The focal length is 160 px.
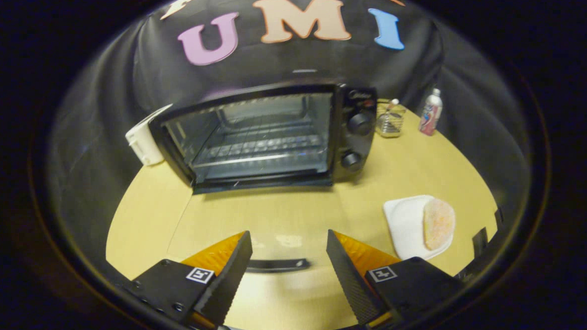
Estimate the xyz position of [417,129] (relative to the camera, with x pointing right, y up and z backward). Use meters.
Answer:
(0.443, 0.151, -0.446)

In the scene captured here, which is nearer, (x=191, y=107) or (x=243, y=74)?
(x=191, y=107)

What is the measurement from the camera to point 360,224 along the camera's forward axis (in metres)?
0.223

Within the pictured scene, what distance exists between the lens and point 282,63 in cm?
53.2

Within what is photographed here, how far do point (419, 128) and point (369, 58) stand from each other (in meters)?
0.397

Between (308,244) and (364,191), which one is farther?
(364,191)

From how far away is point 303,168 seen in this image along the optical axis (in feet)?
0.895

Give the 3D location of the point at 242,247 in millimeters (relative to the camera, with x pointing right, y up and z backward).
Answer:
(-41, -74, -109)

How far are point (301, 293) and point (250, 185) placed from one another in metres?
0.207

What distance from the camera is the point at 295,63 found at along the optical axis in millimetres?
534

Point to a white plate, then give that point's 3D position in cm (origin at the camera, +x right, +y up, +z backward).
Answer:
(405, 220), at (18.2, -10.0, -20.4)

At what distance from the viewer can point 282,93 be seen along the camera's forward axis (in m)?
0.175

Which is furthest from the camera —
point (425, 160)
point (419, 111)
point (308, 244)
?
point (419, 111)

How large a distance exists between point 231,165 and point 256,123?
187 mm

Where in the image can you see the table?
[290, 220]

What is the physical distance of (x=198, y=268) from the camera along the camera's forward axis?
63 millimetres

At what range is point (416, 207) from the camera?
219 millimetres

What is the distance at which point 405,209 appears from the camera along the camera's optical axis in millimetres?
219

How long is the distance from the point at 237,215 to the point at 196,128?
20.6 centimetres
